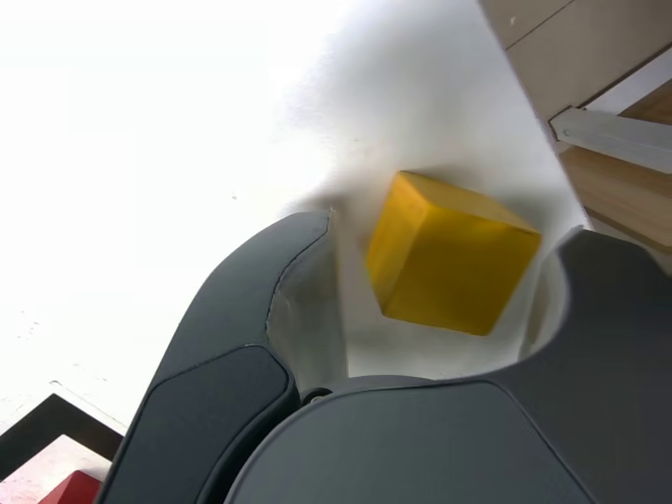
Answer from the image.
> The point at (572, 368) — depth? Measure in cm. Tell me briefly.
Looks like 6.2 centimetres.
> How far is the yellow cube at (457, 257) from where the picture was taken? Measure in cm. Tell me briefly.
The depth is 12.7 centimetres.
> In three-dimensional space, how far apart are the point at (228, 121) and the yellow cube at (457, 257)? Measure in cm. Tell me briefly.
Just about 9.0 centimetres.
